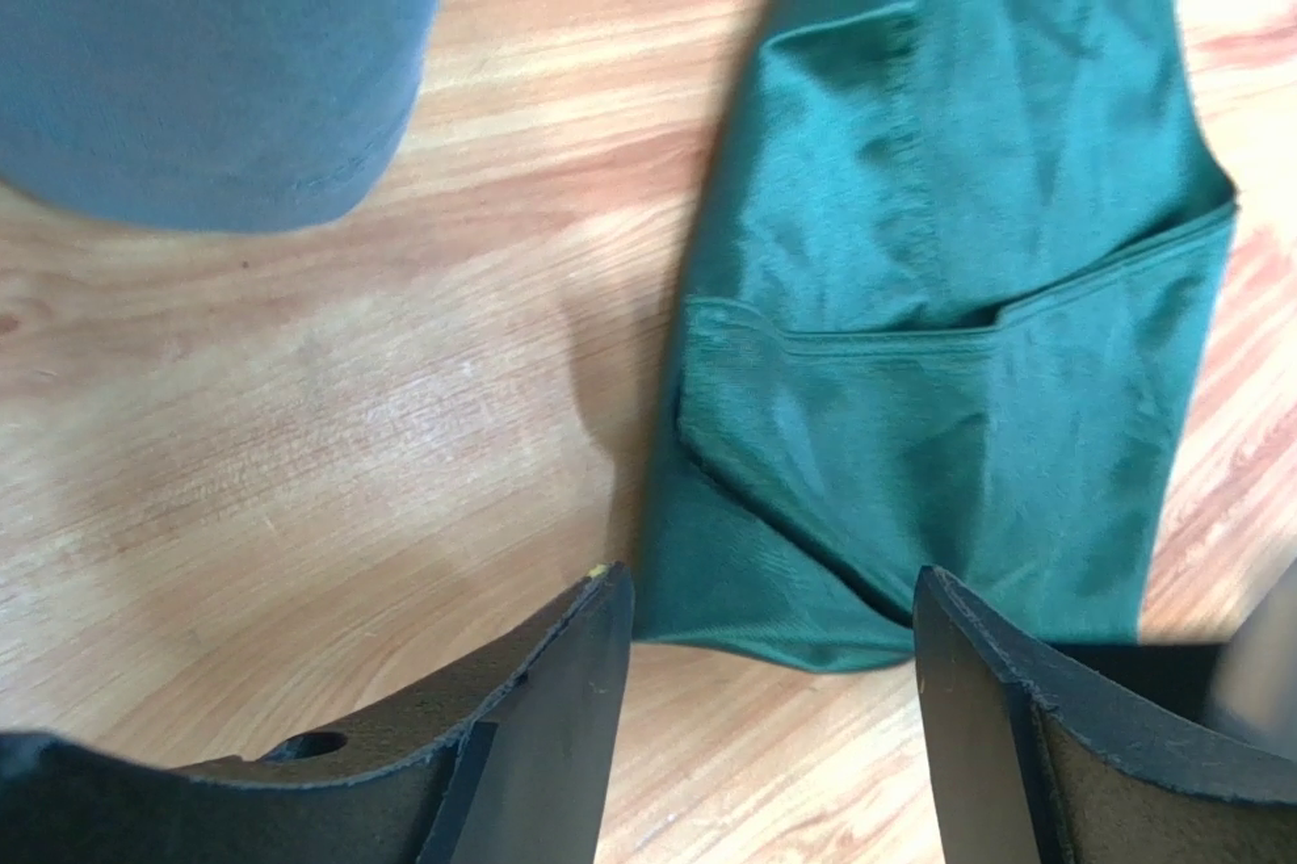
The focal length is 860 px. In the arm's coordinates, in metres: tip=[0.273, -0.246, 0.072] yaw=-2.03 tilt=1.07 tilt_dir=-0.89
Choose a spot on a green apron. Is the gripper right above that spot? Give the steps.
Green apron: pixel (958, 247)
Where the gripper would land: (610, 569)
Error right in the image ≈ 0.119 m
Error up in the image ≈ 0.100 m
Image right, in the arm's axes = (cos(yaw), sin(yaw)) = (cos(-2.03), sin(-2.03)) = (-0.443, -0.896)
Image up, in the arm's axes = (-sin(yaw), cos(yaw)) = (0.896, -0.443)
Move = error right × image right + error up × image up = 0.119 × (-0.443, -0.896) + 0.100 × (0.896, -0.443) = (0.037, -0.151) m
New position = tip + move = (0.273, -0.246) + (0.037, -0.151) = (0.310, -0.397) m
Length of the move = √(0.037² + (-0.151)²) = 0.155 m
Lined up (within 0.02 m)? 0.155 ≥ 0.02, so no
